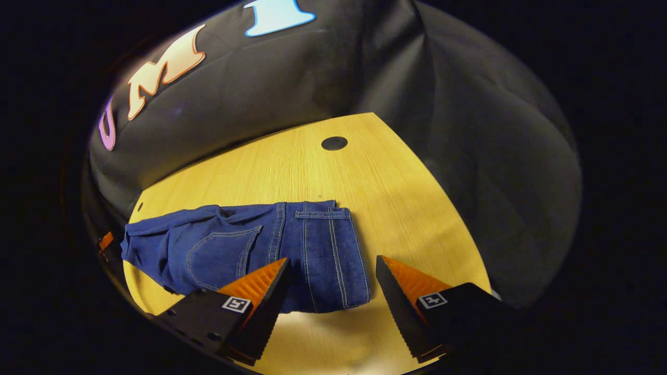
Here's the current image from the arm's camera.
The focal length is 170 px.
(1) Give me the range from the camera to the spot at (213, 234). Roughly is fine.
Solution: 0.16 meters
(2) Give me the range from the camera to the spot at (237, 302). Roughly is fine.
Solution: 0.06 meters
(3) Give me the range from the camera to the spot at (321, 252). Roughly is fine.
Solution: 0.15 meters
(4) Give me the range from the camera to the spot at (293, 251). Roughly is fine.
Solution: 0.15 meters
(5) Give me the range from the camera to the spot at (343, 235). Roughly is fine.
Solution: 0.16 meters
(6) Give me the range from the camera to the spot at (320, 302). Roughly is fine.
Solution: 0.12 meters
